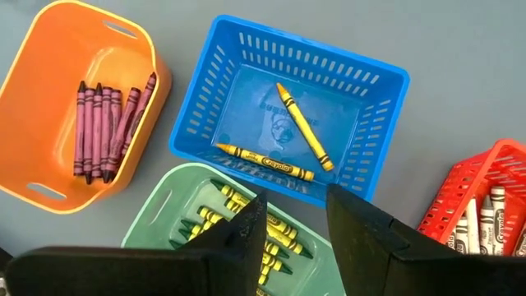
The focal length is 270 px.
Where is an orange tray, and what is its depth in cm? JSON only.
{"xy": [85, 45], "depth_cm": 24.2}
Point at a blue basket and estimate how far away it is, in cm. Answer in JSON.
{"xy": [348, 89], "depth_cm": 23.6}
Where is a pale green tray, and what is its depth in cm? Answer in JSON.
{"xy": [185, 191], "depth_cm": 23.3}
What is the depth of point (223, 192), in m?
0.241
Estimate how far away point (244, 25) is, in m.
0.198
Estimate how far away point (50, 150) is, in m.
0.249
